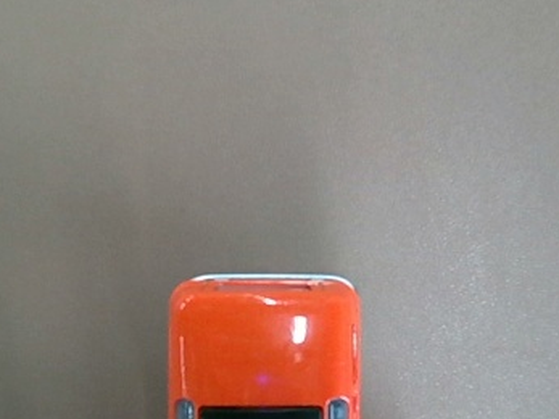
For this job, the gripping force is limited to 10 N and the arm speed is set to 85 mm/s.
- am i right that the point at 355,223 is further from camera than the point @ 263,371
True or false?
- True
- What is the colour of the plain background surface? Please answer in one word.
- Grey.
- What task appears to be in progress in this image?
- The task cannot be determined from this image.
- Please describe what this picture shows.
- The picture shows a glossy orange-red object resembling a toy vehicle, partly in view at the bottom edge, against a plain surface.
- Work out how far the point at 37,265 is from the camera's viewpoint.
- 196 mm
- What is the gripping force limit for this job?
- The gripping force limit is 10 N.
